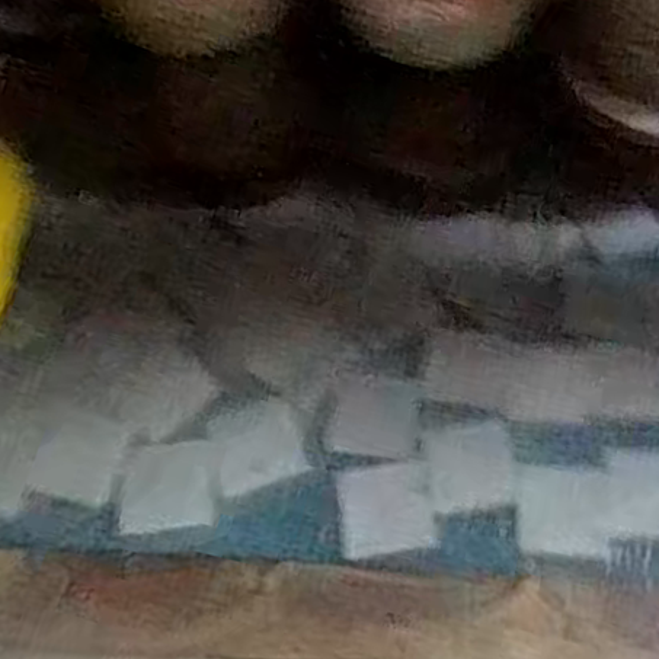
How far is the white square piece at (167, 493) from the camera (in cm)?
51.4
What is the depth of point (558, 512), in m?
0.509
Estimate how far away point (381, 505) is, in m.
0.509
